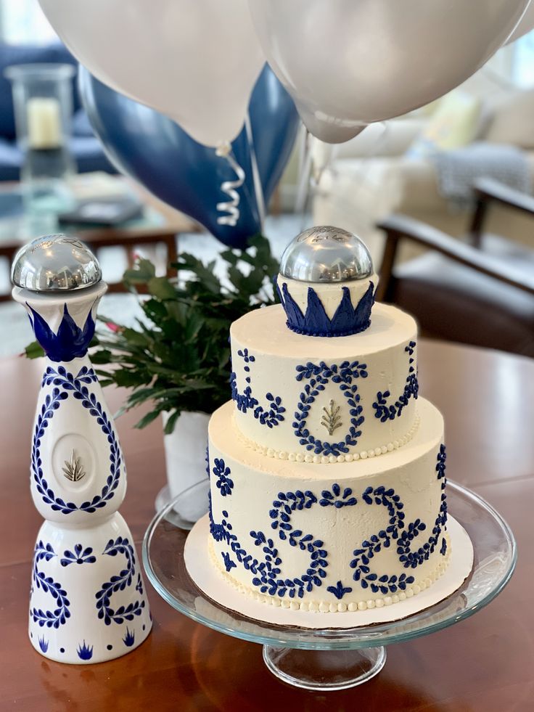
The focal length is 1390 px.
Width of the two-tier white cake please. 7.3 in
Tell me how wide the blue crown cake topper at (327, 283) is. 3.1 in
What is the longest dimension of the silver dome on cake topper at (326, 257)? 2.7 in
What's farther from the viewpoint: the blue balloon at (196, 160) or the white ceramic decanter? The blue balloon
